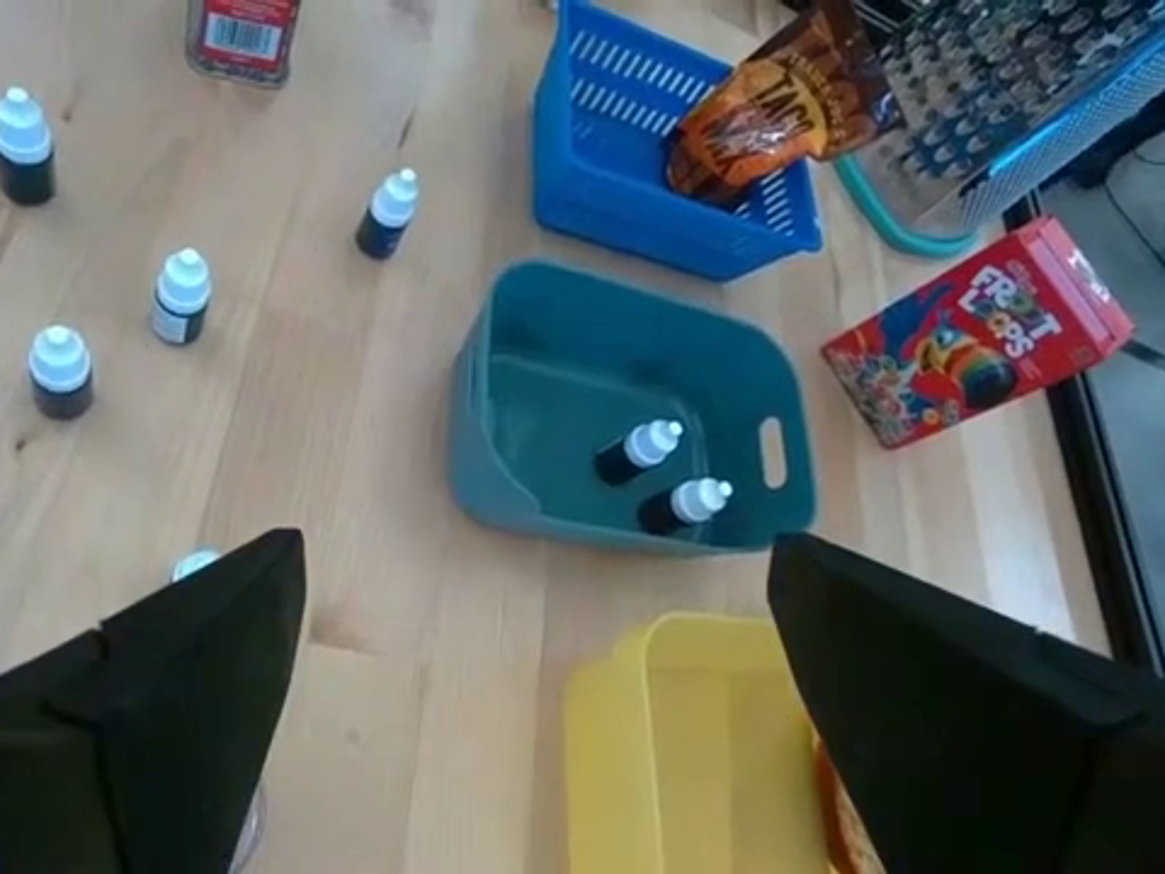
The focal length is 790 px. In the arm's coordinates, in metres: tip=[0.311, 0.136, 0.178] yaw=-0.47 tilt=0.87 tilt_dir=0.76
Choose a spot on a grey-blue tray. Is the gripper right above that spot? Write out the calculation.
Grey-blue tray: pixel (525, 401)
Where the gripper would land: (291, 710)
Error right in the picture ≈ 0.092 m
Error up in the picture ≈ 0.139 m
Picture right, in the arm's axes = (cos(yaw), sin(yaw)) = (cos(-0.47), sin(-0.47)) = (0.892, -0.453)
Picture up, in the arm's axes = (-sin(yaw), cos(yaw)) = (0.453, 0.892)
Move = error right × picture right + error up × picture up = 0.092 × (0.892, -0.453) + 0.139 × (0.453, 0.892) = (0.145, 0.082) m
New position = tip + move = (0.311, 0.136) + (0.145, 0.082) = (0.456, 0.218) m
Length of the move = √(0.145² + 0.082²) = 0.167 m
Lined up (within 0.02 m)? 0.167 ≥ 0.02, so no
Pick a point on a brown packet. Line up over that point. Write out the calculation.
Brown packet: pixel (768, 110)
Where the gripper would land: (291, 710)
Error right in the picture ≈ 0.204 m
Error up in the picture ≈ 0.300 m
Picture right, in the arm's axes = (cos(yaw), sin(yaw)) = (cos(-0.47), sin(-0.47)) = (0.892, -0.453)
Picture up, in the arm's axes = (-sin(yaw), cos(yaw)) = (0.453, 0.892)
Move = error right × picture right + error up × picture up = 0.204 × (0.892, -0.453) + 0.300 × (0.453, 0.892) = (0.318, 0.175) m
New position = tip + move = (0.311, 0.136) + (0.318, 0.175) = (0.629, 0.311) m
Length of the move = √(0.318² + 0.175²) = 0.363 m
Already lined up (within 0.02 m)? 0.363 ≥ 0.02, so no
